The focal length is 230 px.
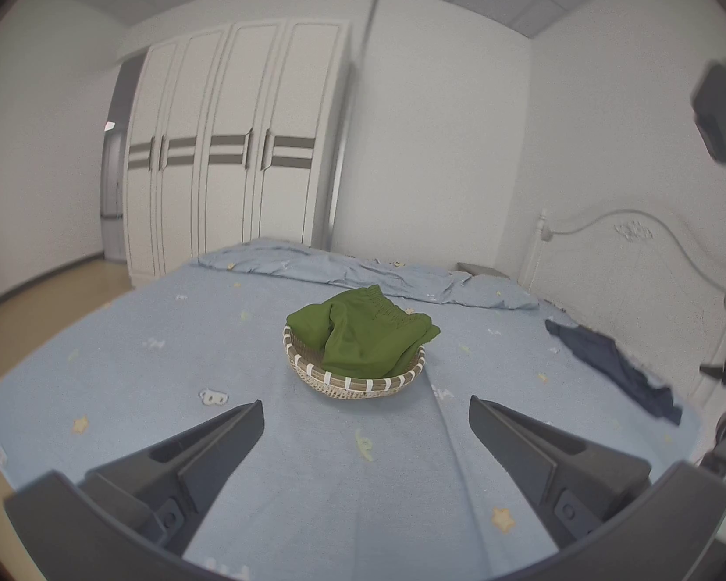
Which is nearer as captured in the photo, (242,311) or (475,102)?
(242,311)

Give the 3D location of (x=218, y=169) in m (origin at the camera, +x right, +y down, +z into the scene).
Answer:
(-0.918, -0.761, 1.188)

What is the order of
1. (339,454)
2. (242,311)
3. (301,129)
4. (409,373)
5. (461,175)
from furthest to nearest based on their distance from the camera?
(461,175) → (301,129) → (242,311) → (409,373) → (339,454)

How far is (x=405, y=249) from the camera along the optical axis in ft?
6.332

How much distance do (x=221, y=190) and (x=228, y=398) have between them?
55.27 inches

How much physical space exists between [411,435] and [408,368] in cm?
12.3

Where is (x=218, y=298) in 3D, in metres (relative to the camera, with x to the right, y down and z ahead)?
(-0.444, 0.024, 0.629)

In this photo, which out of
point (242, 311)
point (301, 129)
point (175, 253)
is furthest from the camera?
point (175, 253)

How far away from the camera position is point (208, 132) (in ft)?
3.590

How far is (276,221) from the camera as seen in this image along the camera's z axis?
1.326 meters

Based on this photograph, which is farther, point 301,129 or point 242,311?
point 301,129

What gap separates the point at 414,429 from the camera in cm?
32.2

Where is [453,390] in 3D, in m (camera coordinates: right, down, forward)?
(0.183, 0.202, 0.415)

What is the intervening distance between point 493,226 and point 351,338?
205.5 cm

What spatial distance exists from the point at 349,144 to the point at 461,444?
1947mm

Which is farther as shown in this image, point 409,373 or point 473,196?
point 473,196

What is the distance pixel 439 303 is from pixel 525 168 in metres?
1.701

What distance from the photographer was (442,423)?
1.095 feet

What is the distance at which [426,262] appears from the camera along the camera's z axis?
1.958m

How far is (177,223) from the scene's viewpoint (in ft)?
4.228

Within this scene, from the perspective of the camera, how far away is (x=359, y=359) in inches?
13.11

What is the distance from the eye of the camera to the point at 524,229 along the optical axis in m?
1.585

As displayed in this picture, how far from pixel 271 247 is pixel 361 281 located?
19.97 inches
